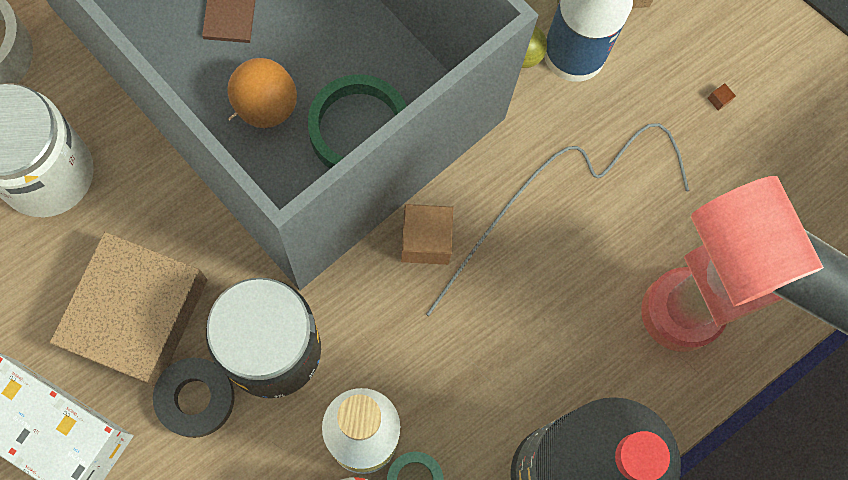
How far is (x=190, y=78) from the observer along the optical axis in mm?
1012

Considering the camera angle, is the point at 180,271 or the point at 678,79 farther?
the point at 678,79

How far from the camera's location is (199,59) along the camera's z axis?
1018 mm

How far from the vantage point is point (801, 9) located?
1063 millimetres

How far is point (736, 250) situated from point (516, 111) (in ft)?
1.436

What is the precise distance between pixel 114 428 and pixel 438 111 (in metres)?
0.375

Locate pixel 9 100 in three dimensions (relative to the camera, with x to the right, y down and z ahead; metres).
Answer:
(-0.347, -0.117, 0.875)

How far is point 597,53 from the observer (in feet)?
3.188

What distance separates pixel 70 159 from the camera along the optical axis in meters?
0.913

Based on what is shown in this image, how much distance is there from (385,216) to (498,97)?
15.5 cm

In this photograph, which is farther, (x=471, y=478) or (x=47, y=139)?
(x=471, y=478)

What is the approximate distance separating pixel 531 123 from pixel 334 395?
32.3 cm

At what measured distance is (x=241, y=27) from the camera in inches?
40.18

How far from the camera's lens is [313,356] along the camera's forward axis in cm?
88.3

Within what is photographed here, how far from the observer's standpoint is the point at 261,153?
0.996 m

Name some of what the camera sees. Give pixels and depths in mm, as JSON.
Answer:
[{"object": "box", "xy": [130, 309], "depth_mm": 910}, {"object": "bottle", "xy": [361, 430], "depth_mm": 710}]

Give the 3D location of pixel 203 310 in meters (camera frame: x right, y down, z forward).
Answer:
(-0.202, 0.065, 0.959)

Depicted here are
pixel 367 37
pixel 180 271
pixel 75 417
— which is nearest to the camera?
pixel 75 417
